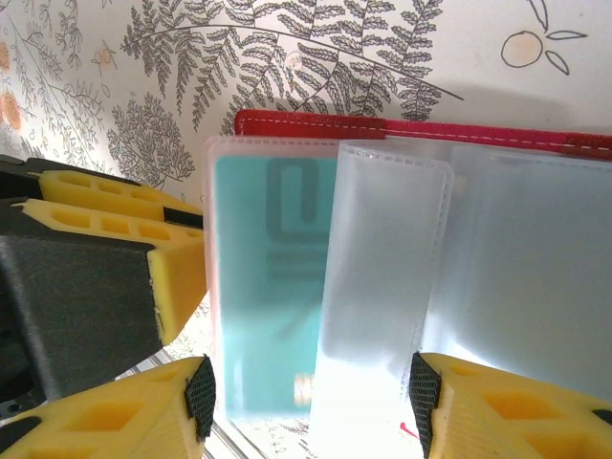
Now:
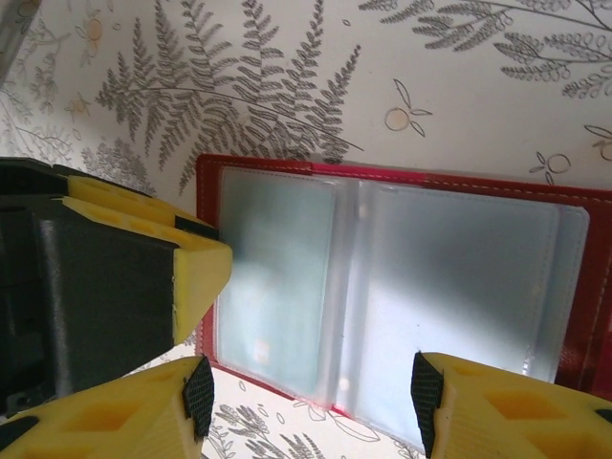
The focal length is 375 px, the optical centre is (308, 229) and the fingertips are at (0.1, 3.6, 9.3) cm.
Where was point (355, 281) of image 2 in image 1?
[446, 282]
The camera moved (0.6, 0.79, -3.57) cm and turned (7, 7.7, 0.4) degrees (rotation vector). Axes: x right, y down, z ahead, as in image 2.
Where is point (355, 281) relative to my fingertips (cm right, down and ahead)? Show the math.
Same point in image 1: (446, 282)
Lens distortion: small
Corrected for the turn = (446, 282) rotated by (-7, -7.7, -0.4) degrees = (394, 326)
Shift in y = 326 - 281 = 45 px
Pixels from centre = 326 - 229 = 97 px
Depth = (focal length · move down - pixels from centre · move ahead) / shift = (375 · 0.79 - 97 · (-3.57)) / 45 = (296.25 - (-346.29)) / 45 = 642.54 / 45 = 14.3 cm
Right of the camera = (x - centre x) · depth / focal length = (355 - 308) · 14.3 / 375 = 1.8 cm
Down from the camera = (y - centre y) · depth / focal length = (281 - 229) · 14.3 / 375 = 2.0 cm
Offset = (right, down, depth) - fingertips = (1.8, 2.0, 14.3) - (0.1, 3.6, 9.3) = (1.7, -1.6, 5.0) cm
Between the fingers? no
